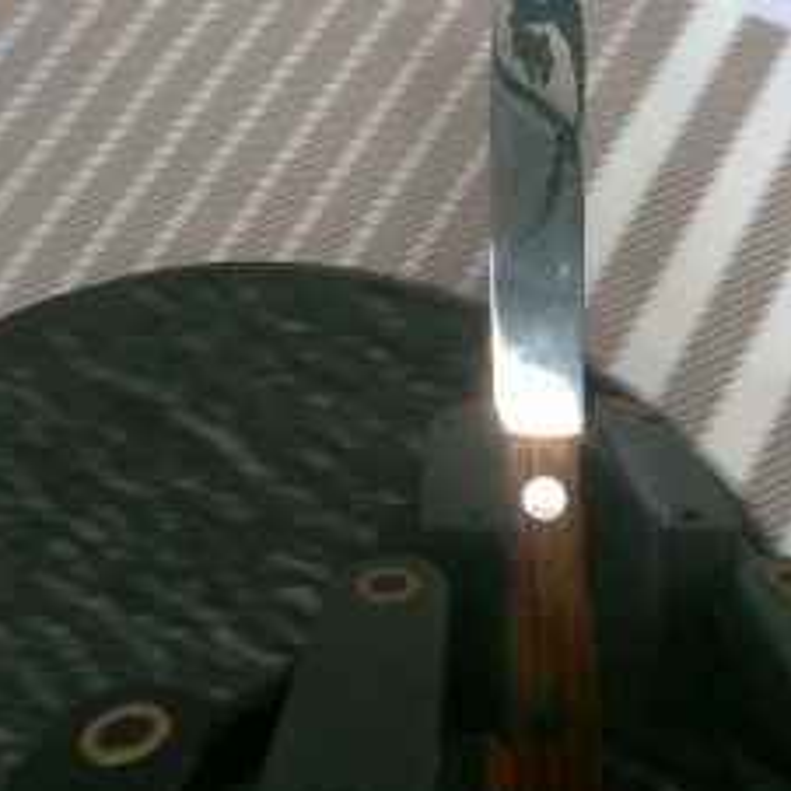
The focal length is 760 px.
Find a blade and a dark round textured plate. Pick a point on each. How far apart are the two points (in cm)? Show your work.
Blade: at (544, 134), depth ≈ 9.8 cm
Dark round textured plate: at (75, 516), depth ≈ 13.8 cm
Gap in the image plane ≈ 9.8 cm
Depth gap = 13.8 − 9.8 = 4.0 cm
Total distance = √(gap in the image plane² + depth gap²) = √(9.8² + 4.0²) = 10.6 cm
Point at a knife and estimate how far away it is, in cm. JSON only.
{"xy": [544, 750], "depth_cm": 8.7}
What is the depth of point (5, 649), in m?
0.13
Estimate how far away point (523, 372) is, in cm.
9.6
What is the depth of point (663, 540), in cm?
7.5
